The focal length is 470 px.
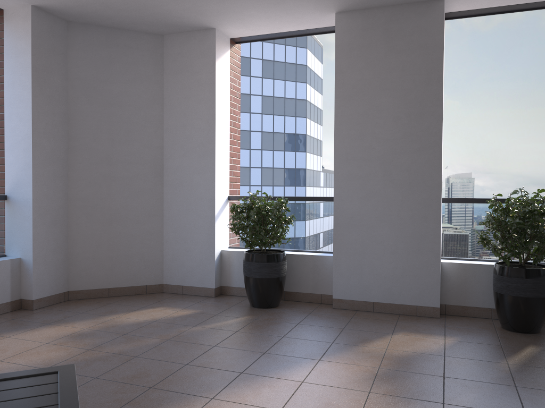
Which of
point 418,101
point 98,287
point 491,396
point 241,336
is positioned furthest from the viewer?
point 98,287

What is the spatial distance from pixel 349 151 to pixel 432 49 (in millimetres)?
1178

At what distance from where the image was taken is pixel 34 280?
452cm

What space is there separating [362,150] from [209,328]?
7.10 ft

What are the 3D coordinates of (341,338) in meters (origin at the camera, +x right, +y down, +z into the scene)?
(0.54, 1.06, 3.70)

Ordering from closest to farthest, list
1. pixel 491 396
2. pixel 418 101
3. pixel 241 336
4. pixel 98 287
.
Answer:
pixel 491 396 < pixel 241 336 < pixel 418 101 < pixel 98 287

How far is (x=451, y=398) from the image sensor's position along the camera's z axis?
2.64 metres

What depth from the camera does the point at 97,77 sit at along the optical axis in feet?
16.4

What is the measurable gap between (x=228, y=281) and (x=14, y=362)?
2.42 meters

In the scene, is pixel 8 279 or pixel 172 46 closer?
pixel 8 279

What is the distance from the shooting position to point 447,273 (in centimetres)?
443

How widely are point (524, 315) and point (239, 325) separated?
2.33 meters

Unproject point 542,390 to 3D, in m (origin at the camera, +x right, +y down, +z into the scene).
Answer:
(1.57, 1.09, 2.75)

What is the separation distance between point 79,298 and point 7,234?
38.0 inches

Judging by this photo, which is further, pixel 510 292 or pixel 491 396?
pixel 510 292

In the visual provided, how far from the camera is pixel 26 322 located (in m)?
4.11

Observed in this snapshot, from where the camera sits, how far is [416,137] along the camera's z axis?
436 centimetres

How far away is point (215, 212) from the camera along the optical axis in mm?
5099

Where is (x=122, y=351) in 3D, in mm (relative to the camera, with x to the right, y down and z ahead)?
(-1068, 1056, 3364)

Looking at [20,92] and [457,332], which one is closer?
[457,332]

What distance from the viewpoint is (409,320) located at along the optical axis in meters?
4.26

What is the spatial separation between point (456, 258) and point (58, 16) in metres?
4.61

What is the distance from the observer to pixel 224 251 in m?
5.24
